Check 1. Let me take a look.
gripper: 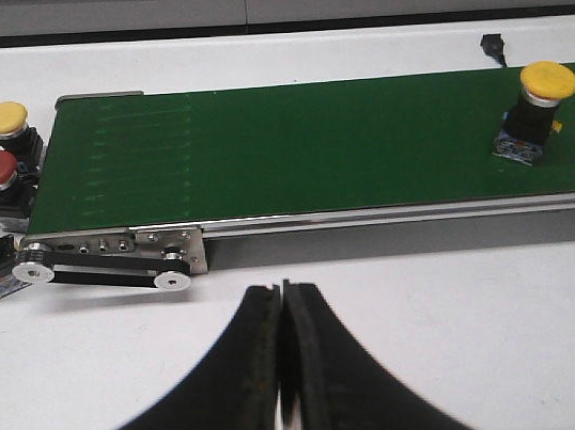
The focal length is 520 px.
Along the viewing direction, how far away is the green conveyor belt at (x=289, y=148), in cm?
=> Roughly 43.3 centimetres.
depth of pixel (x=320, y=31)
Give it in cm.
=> Roughly 64.5 centimetres.
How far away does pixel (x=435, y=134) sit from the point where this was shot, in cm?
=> Roughly 44.0 centimetres.
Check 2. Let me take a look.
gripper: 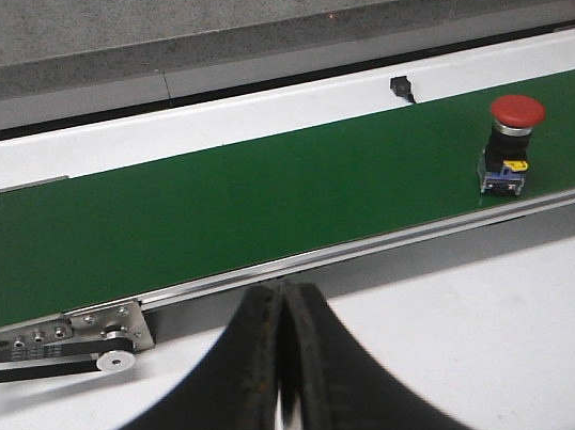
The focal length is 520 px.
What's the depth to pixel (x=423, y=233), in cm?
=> Roughly 42.2 centimetres.
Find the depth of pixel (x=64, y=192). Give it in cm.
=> Roughly 46.7 centimetres.
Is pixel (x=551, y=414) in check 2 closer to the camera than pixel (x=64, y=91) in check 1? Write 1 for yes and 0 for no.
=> 1
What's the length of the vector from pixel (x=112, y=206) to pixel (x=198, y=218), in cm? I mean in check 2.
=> Roughly 7.9 centimetres.
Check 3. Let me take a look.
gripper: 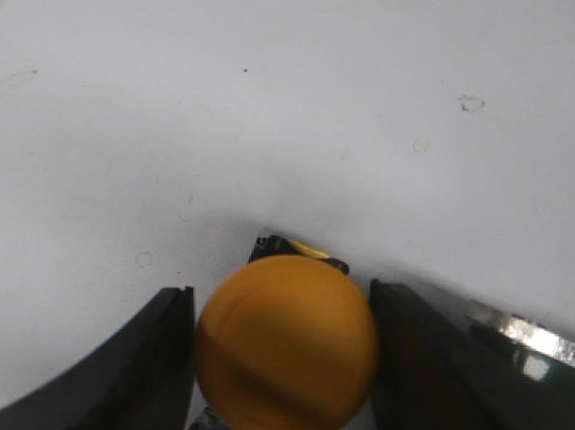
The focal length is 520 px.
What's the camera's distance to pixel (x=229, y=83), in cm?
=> Roughly 18.2 centimetres.
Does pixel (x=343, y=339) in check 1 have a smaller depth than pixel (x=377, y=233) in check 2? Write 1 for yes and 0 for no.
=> 1
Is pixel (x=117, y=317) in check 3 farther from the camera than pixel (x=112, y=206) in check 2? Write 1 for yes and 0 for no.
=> 0
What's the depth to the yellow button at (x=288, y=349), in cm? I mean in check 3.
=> Roughly 10.7 centimetres.
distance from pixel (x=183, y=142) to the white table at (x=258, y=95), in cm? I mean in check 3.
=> Roughly 3.1 centimetres.
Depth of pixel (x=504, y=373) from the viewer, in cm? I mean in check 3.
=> Roughly 8.4 centimetres.
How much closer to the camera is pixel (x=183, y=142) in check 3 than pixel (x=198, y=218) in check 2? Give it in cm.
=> 25.8 centimetres.
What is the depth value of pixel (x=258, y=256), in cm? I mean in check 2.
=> Roughly 40.7 centimetres.
